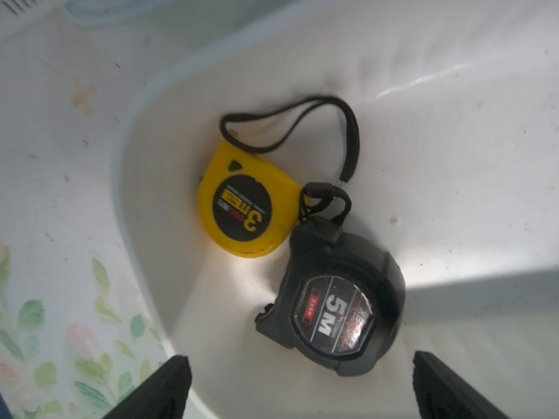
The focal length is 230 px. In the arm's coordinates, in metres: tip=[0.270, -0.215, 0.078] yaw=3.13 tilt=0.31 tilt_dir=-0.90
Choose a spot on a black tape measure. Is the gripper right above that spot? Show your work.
Black tape measure: at (340, 309)
Spot straight below the gripper: (309, 321)
Error right in the picture ~ 0.015 m
Error up in the picture ~ 0.009 m
Picture right, in the arm's axes = (cos(yaw), sin(yaw)) = (cos(3.13), sin(3.13)) = (-1.000, 0.012)
Picture up, in the arm's axes = (-sin(yaw), cos(yaw)) = (-0.012, -1.000)
Move = error right * picture right + error up * picture up = 0.015 * (-1.000, 0.012) + 0.009 * (-0.012, -1.000) = (-0.015, -0.009) m
Goal = tip + move = (0.270, -0.215) + (-0.015, -0.009) = (0.255, -0.224) m
Length of the move = sqrt((-0.015)**2 + (-0.009)**2) = 0.017 m
Lined up (within 0.02 m)? 0.017 < 0.02, so yes
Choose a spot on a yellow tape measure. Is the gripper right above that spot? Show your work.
Yellow tape measure: at (241, 210)
Spot straight below the gripper: (309, 321)
Error right in the picture ~ -0.041 m
Error up in the picture ~ 0.049 m
Picture right, in the arm's axes = (cos(yaw), sin(yaw)) = (cos(3.13), sin(3.13)) = (-1.000, 0.012)
Picture up, in the arm's axes = (-sin(yaw), cos(yaw)) = (-0.012, -1.000)
Move = error right * picture right + error up * picture up = -0.041 * (-1.000, 0.012) + 0.049 * (-0.012, -1.000) = (0.040, -0.049) m
Goal = tip + move = (0.270, -0.215) + (0.040, -0.049) = (0.310, -0.264) m
Length of the move = sqrt(0.040**2 + (-0.049)**2) = 0.063 m
Lined up (within 0.02 m)? 0.063 >= 0.02, so no
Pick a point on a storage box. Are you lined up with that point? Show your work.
Storage box: at (481, 126)
Spot straight below the gripper: (309, 321)
Error right in the picture ~ 0.081 m
Error up in the picture ~ 0.089 m
Picture right, in the arm's axes = (cos(yaw), sin(yaw)) = (cos(3.13), sin(3.13)) = (-1.000, 0.012)
Picture up, in the arm's axes = (-sin(yaw), cos(yaw)) = (-0.012, -1.000)
Move = error right * picture right + error up * picture up = 0.081 * (-1.000, 0.012) + 0.089 * (-0.012, -1.000) = (-0.082, -0.088) m
Goal = tip + move = (0.270, -0.215) + (-0.082, -0.088) = (0.188, -0.303) m
Length of the move = sqrt((-0.082)**2 + (-0.088)**2) = 0.120 m
Lined up (within 0.02 m)? 0.120 >= 0.02, so no
